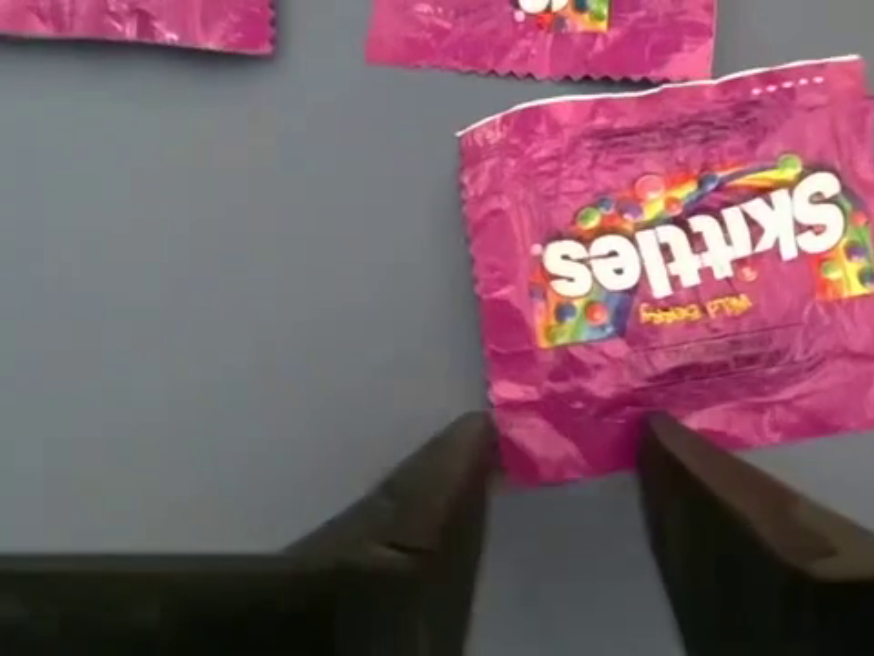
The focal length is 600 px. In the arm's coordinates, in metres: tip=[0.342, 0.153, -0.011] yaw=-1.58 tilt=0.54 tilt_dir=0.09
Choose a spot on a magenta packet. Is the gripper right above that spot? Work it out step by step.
Magenta packet: pixel (569, 438)
Where the gripper would land: (572, 430)
Offset right in the image ≈ -0.001 m
Offset up in the image ≈ -0.002 m
Image right, in the arm's axes = (cos(yaw), sin(yaw)) = (cos(-1.58), sin(-1.58)) = (-0.009, -1.000)
Image up, in the arm's axes = (-sin(yaw), cos(yaw)) = (1.000, -0.009)
Move = offset right × image right + offset up × image up = -0.001 × (-0.009, -1.000) + (-0.002) × (1.000, -0.009) = (-0.002, 0.001) m
New position = tip + move = (0.342, 0.153) + (-0.002, 0.001) = (0.340, 0.154) m
Distance to move = √((-0.002)² + 0.001²) = 0.002 m
Lined up (within 0.02 m)? 0.002 < 0.02, so yes
